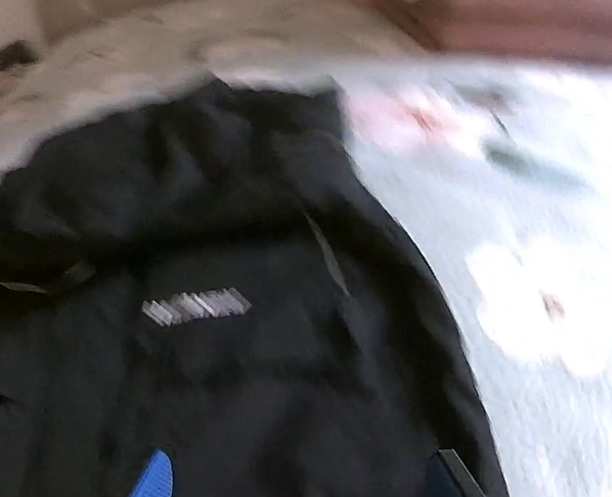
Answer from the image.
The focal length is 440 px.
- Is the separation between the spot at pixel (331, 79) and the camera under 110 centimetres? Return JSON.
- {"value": true}
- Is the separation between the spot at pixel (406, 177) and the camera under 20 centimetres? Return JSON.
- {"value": false}
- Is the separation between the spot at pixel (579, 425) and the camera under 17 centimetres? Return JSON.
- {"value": false}
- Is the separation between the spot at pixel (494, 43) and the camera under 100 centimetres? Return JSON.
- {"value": true}
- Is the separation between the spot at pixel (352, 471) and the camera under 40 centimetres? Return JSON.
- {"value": true}
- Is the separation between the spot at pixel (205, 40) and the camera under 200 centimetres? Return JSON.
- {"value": true}
